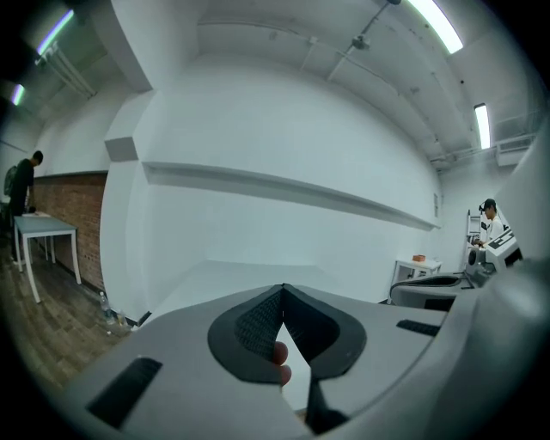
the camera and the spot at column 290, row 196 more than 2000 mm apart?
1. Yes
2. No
2. No

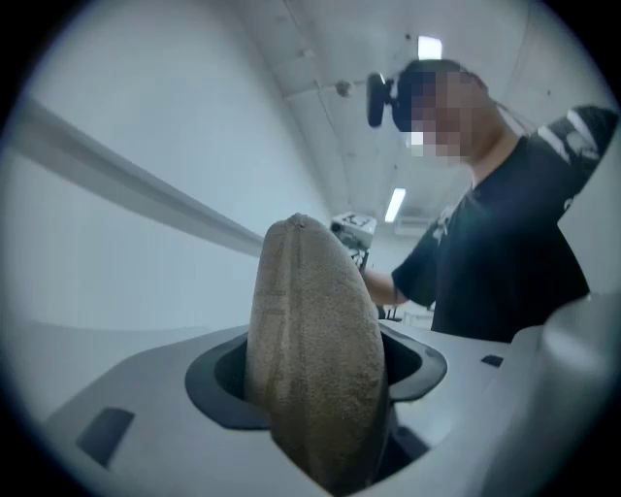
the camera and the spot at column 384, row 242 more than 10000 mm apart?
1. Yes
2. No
2. No

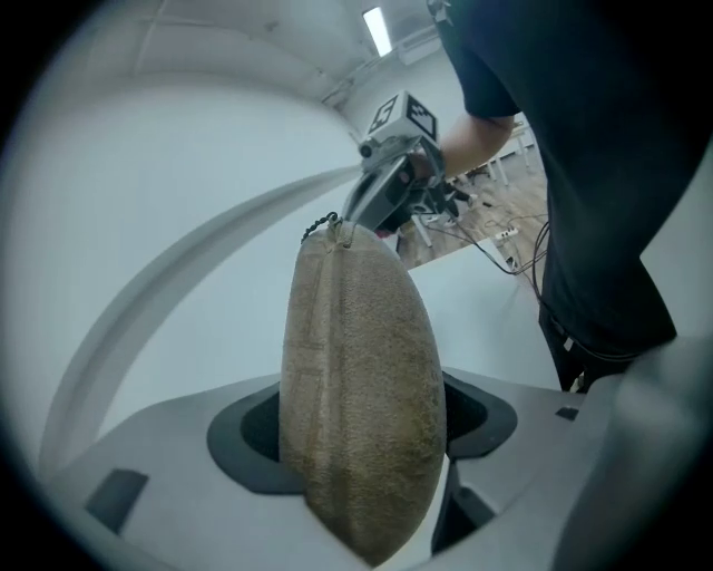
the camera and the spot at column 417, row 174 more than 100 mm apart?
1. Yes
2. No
1. Yes

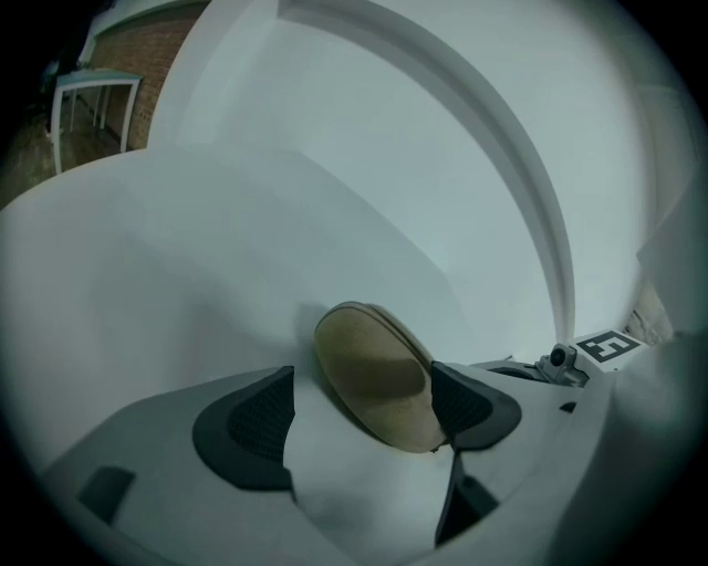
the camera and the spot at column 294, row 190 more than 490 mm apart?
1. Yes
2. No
2. No

